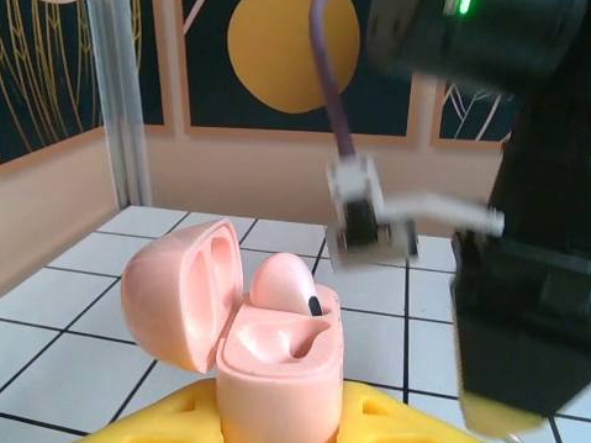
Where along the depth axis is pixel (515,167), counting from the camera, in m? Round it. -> 0.21 m from the camera.
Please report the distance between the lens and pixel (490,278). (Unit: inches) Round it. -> 8 in from the camera.
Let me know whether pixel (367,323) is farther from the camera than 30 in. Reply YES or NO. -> NO
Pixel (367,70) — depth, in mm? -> That's 640 mm.
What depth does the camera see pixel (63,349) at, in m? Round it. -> Maybe 0.40 m.
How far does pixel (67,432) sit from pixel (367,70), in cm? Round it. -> It comes to 53 cm.
